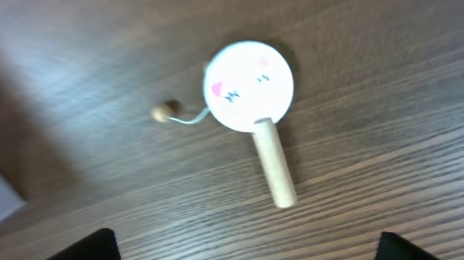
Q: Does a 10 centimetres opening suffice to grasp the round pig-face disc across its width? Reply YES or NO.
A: YES
